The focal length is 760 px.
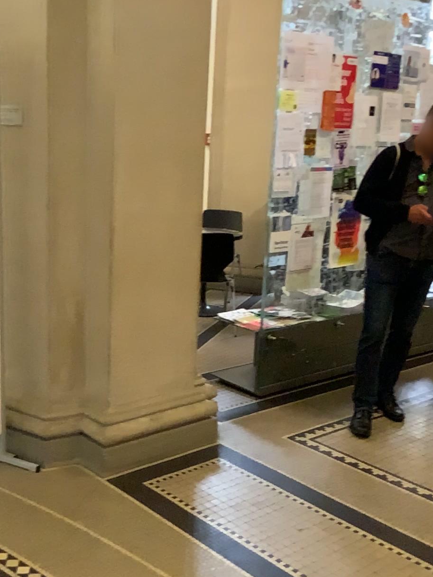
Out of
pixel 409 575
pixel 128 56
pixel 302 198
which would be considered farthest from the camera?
pixel 302 198

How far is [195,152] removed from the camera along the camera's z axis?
3529mm

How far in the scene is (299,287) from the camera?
4.64 metres

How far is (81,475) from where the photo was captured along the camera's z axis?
3.37 metres

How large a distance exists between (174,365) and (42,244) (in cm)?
88

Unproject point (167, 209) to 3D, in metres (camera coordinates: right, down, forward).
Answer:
(-0.23, -0.37, 3.50)

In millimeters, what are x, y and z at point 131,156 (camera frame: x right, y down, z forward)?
(-375, -584, 3326)

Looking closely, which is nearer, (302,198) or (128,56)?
(128,56)

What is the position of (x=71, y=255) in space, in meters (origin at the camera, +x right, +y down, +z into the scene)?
(-0.66, -0.15, 3.42)

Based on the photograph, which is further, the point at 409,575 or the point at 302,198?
the point at 302,198

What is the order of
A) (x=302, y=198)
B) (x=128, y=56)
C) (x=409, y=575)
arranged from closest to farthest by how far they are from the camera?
(x=409, y=575)
(x=128, y=56)
(x=302, y=198)

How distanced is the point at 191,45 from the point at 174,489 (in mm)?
1975

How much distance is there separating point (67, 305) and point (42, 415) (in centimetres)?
55

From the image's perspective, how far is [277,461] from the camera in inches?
145

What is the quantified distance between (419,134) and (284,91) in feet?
2.53

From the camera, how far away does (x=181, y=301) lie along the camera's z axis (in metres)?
3.67

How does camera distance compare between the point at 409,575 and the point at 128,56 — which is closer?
the point at 409,575

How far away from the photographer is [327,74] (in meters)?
4.45

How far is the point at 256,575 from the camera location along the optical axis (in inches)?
106

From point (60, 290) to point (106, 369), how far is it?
16.5 inches

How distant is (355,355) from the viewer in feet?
15.4

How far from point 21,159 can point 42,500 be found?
1501 millimetres

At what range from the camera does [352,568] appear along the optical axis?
2780 millimetres
